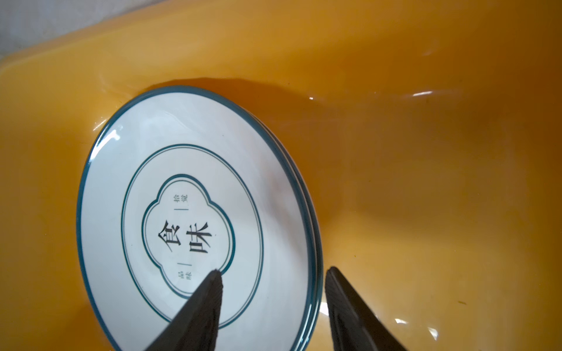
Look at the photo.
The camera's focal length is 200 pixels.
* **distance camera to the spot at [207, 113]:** 123 mm
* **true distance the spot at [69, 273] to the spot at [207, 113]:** 206 mm
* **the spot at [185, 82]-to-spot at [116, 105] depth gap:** 36 mm
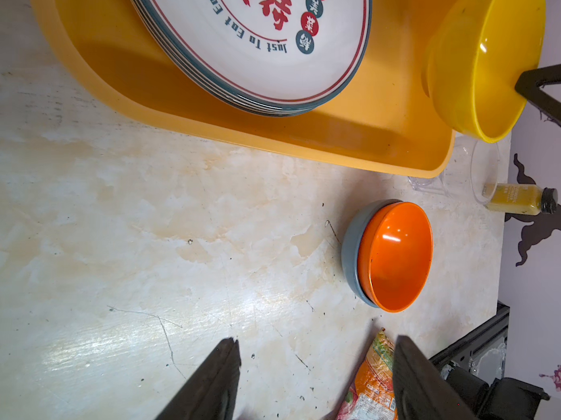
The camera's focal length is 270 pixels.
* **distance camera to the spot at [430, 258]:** 313 mm
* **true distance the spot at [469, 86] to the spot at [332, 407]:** 357 mm
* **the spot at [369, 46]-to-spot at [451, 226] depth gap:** 140 mm
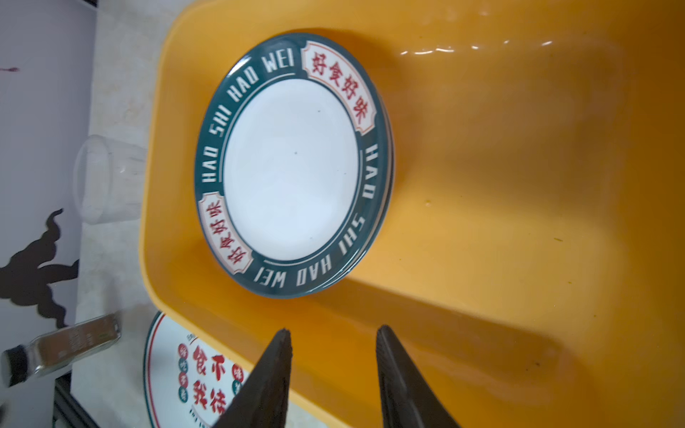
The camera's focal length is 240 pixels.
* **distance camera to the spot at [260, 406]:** 59 mm
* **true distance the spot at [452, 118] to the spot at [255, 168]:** 167 mm
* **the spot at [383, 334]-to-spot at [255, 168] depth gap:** 138 mm
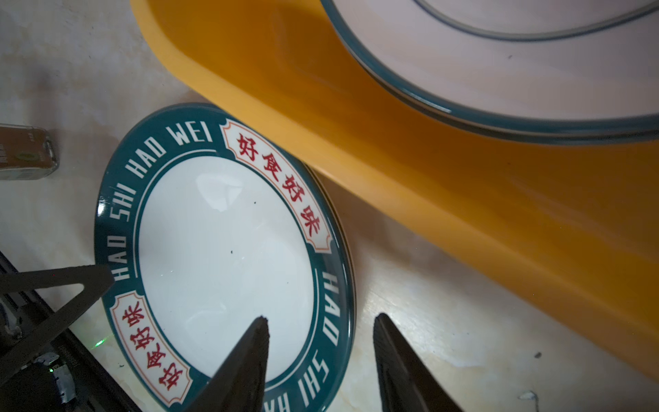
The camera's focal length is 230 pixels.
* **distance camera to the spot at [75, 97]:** 216 mm
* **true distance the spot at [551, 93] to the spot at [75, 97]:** 344 mm
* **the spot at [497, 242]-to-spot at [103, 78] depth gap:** 149 mm
